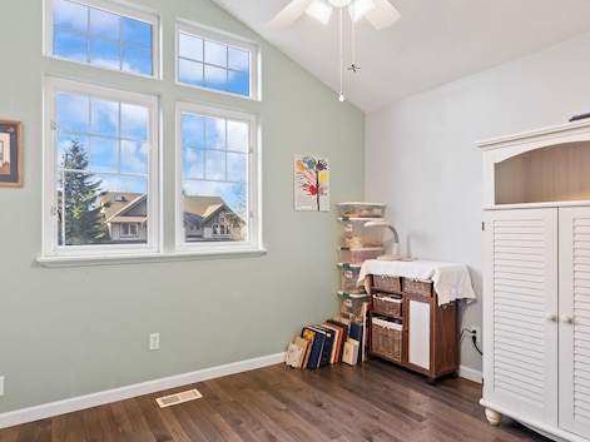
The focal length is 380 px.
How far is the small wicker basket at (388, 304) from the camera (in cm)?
334.6
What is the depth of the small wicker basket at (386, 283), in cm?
334.9
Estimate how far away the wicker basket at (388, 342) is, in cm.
333.0
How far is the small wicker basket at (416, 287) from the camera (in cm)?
307.6
